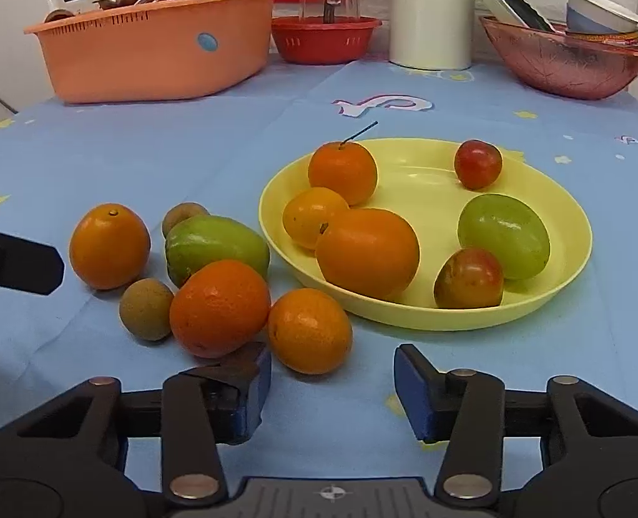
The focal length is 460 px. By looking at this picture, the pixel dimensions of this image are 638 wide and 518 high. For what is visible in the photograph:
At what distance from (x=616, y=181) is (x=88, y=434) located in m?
0.38

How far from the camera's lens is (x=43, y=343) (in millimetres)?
185

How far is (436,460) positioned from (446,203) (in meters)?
0.17

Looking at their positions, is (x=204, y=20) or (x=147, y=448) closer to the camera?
(x=147, y=448)

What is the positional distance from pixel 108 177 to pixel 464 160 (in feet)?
0.86

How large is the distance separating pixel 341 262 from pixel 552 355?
98 millimetres

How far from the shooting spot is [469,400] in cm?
8.3

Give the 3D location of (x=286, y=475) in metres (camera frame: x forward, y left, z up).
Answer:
(0.139, 0.011, -0.070)

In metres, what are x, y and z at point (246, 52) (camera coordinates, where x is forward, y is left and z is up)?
(0.518, 0.089, 0.247)

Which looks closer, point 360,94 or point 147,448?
point 147,448

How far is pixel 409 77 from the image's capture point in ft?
1.88

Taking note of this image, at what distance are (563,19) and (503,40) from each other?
215mm

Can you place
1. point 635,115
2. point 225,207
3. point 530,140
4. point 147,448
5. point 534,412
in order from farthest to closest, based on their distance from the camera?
point 635,115, point 530,140, point 225,207, point 147,448, point 534,412

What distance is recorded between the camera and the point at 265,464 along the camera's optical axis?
14.3cm

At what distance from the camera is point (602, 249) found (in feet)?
0.78

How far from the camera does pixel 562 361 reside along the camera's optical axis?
0.564ft

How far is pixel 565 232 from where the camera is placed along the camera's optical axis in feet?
0.77

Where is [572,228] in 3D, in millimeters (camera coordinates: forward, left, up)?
(231, -140, 16)

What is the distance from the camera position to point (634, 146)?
1.234ft

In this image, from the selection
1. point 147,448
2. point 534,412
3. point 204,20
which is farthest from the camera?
point 204,20

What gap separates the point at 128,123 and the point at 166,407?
437 millimetres

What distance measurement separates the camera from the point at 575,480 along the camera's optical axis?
0.05m
